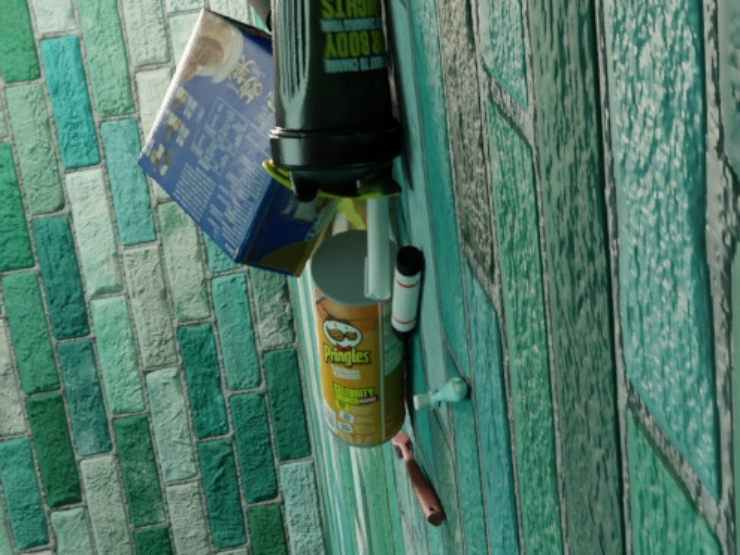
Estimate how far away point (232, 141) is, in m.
1.10
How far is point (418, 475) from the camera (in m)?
1.16
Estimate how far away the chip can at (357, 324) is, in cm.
115.3
